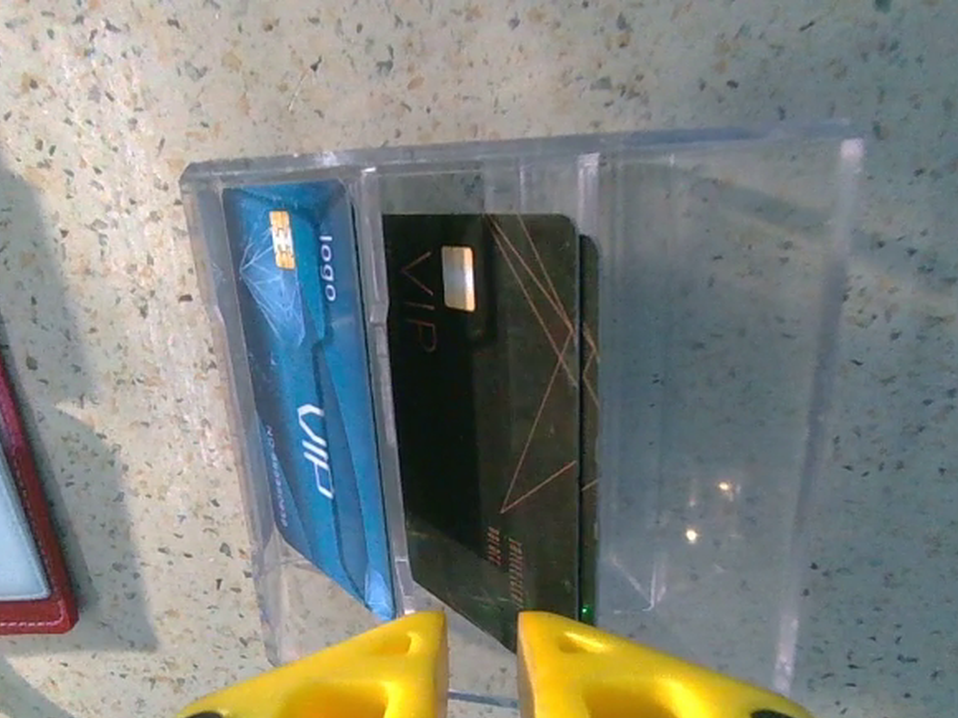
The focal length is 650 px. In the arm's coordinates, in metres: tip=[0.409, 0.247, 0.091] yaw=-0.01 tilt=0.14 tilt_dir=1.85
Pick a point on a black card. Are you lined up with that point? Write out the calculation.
Black card: at (488, 429)
Where the gripper would land: (488, 532)
Gap right in the picture ≈ 0.000 m
Gap up in the picture ≈ 0.020 m
Picture right, in the arm's axes = (cos(yaw), sin(yaw)) = (cos(-0.01), sin(-0.01)) = (1.000, -0.010)
Picture up, in the arm's axes = (-sin(yaw), cos(yaw)) = (0.010, 1.000)
Move = gap right · picture right + gap up · picture up = 0.000 · (1.000, -0.010) + 0.020 · (0.010, 1.000) = (0.000, 0.020) m
Goal = tip + move = (0.409, 0.247) + (0.000, 0.020) = (0.409, 0.267) m
Length of the move = √(0.000² + 0.020²) = 0.02000 m
Lined up (within 0.02 m)? 0.02000 ≥ 0.02, so no
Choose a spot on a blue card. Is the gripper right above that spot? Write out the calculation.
Blue card: at (314, 429)
Where the gripper would land: (488, 532)
Gap right in the picture ≈ -0.037 m
Gap up in the picture ≈ 0.015 m
Picture right, in the arm's axes = (cos(yaw), sin(yaw)) = (cos(-0.01), sin(-0.01)) = (1.000, -0.010)
Picture up, in the arm's axes = (-sin(yaw), cos(yaw)) = (0.010, 1.000)
Move = gap right · picture right + gap up · picture up = -0.037 · (1.000, -0.010) + 0.015 · (0.010, 1.000) = (-0.037, 0.015) m
Goal = tip + move = (0.409, 0.247) + (-0.037, 0.015) = (0.372, 0.262) m
Length of the move = √((-0.037)² + 0.015²) = 0.040 m
Lined up (within 0.02 m)? 0.040 ≥ 0.02, so no
